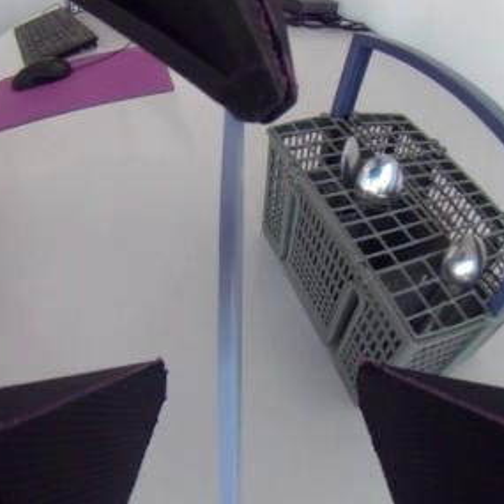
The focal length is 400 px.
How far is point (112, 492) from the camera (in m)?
0.075
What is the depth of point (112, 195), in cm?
43.3
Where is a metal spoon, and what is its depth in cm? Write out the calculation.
Location: (379, 183)
Endpoints: (378, 154), (378, 206)
Size in the image = 206 - 154 = 52 px
True size ~ 3.6 cm
Depth = focal length * true size / size in the image = 400 * 3.6 / 52 = 27.7 cm
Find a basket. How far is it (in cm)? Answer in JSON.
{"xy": [395, 319], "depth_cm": 21.7}
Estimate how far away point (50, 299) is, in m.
0.341
